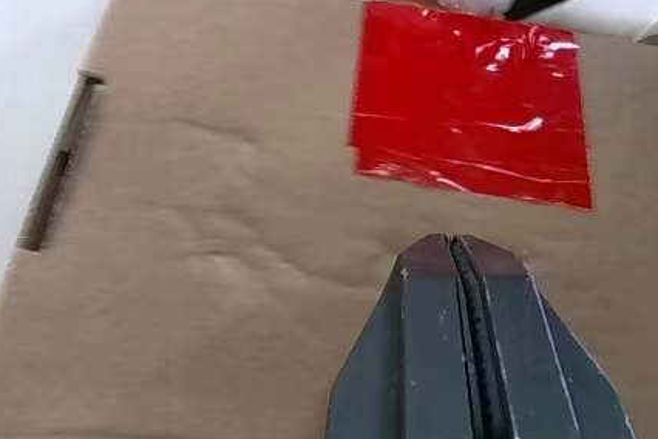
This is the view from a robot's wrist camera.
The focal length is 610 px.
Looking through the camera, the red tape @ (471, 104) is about 0.114 m away.
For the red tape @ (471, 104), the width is 0.043 m.
